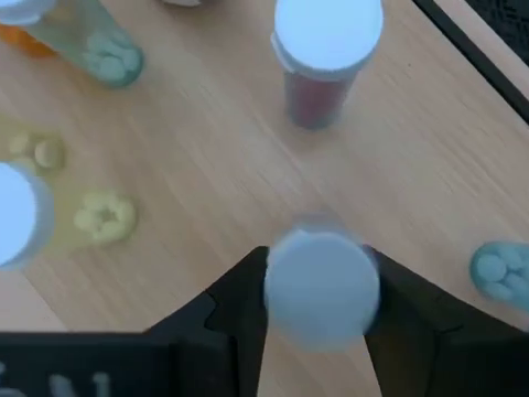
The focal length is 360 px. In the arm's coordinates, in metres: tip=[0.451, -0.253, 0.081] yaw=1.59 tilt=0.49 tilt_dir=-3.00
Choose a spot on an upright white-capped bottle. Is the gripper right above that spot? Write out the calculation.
Upright white-capped bottle: pixel (321, 286)
Going straight down, the gripper lands at: (314, 261)
Offset right in the picture ≈ 0.001 m
Offset up in the picture ≈ -0.005 m
Picture right, in the arm's axes = (cos(yaw), sin(yaw)) = (cos(1.59), sin(1.59)) = (-0.019, 1.000)
Picture up, in the arm's axes = (-sin(yaw), cos(yaw)) = (-1.000, -0.019)
Move = offset right × picture right + offset up × picture up = 0.001 × (-0.019, 1.000) + (-0.005) × (-1.000, -0.019) = (0.005, 0.001) m
Target = tip + move = (0.451, -0.253) + (0.005, 0.001) = (0.456, -0.252) m
Length of the move = √(0.005² + 0.001²) = 0.005 m
Lined up (within 0.02 m)? 0.005 < 0.02, so yes
